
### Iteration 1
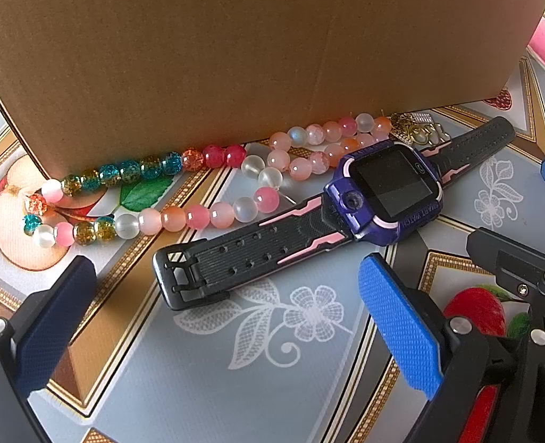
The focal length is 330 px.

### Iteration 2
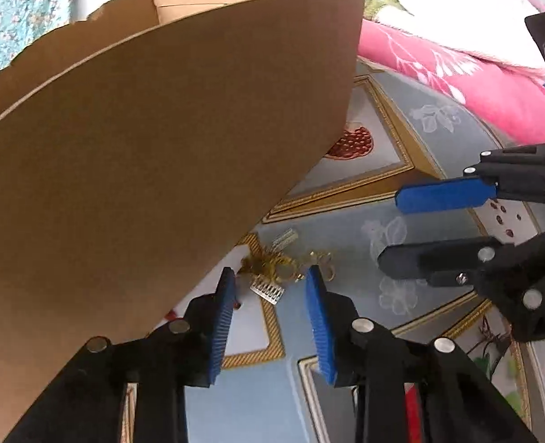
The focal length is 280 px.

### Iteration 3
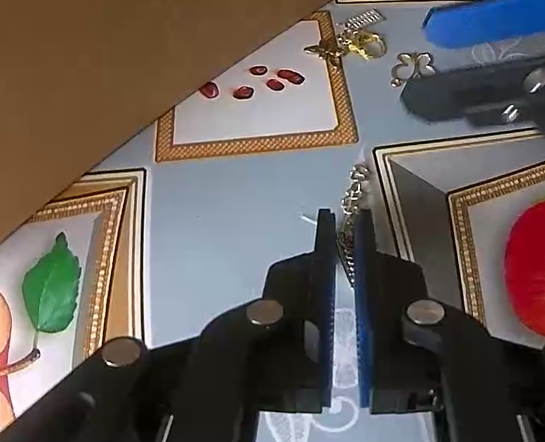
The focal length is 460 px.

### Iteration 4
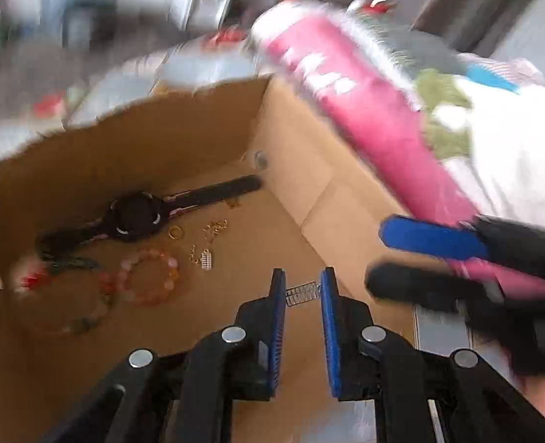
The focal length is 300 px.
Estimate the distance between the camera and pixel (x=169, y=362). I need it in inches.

3.1 in

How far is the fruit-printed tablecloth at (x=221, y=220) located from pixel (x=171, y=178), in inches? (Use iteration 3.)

0.9 in

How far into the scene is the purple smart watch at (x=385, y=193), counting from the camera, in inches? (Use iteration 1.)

4.9 in

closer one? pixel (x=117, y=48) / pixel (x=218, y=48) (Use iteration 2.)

pixel (x=117, y=48)

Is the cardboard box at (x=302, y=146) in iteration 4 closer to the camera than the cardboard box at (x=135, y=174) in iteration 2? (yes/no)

no

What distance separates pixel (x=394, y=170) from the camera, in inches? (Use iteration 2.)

6.9 in

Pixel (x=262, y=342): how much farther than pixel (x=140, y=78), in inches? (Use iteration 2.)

2.5 in

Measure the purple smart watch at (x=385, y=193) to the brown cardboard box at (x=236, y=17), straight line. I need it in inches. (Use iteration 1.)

3.3 in

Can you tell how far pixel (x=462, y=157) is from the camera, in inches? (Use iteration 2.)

7.0 in

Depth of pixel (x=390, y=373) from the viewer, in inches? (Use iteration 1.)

4.0 in

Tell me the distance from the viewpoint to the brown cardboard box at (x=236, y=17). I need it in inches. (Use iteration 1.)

3.3 in

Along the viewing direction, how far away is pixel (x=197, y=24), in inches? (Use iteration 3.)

5.4 in

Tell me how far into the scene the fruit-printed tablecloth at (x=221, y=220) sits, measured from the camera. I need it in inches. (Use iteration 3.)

5.7 in

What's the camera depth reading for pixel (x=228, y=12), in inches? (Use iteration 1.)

3.2 in

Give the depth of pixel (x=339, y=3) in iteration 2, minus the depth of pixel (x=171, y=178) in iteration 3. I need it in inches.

-2.1 in

